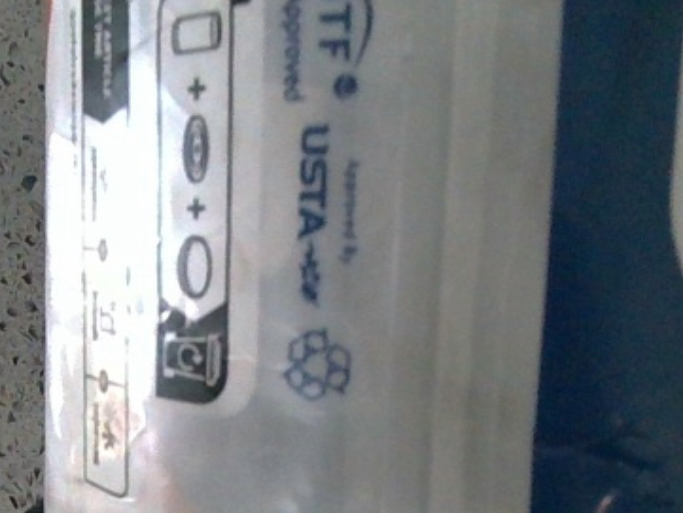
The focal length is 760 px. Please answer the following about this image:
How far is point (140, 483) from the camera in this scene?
62 millimetres

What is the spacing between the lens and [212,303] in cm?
6.0

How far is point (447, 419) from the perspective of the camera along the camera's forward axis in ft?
0.18

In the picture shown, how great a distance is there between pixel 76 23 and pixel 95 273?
0.02 meters

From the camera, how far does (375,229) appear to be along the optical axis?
5.7cm

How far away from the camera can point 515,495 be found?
5.7 cm

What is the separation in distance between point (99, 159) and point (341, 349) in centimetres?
2.8

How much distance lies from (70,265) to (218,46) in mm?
24

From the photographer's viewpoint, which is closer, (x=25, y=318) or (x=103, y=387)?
(x=103, y=387)

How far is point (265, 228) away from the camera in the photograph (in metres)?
0.06

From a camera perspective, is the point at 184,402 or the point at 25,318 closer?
the point at 184,402

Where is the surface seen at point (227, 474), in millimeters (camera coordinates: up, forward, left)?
(-17, 59, 9)

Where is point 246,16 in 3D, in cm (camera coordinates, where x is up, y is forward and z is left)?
(1.8, 5.9, 0.7)

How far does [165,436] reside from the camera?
0.06 m

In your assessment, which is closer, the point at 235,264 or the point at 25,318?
the point at 235,264

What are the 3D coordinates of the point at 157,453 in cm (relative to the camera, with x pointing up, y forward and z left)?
(-1.7, 6.1, 1.5)

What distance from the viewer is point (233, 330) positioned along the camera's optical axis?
0.06 metres

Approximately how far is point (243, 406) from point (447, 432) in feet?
0.05

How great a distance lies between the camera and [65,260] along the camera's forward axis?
69mm

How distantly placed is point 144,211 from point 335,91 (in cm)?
1.9
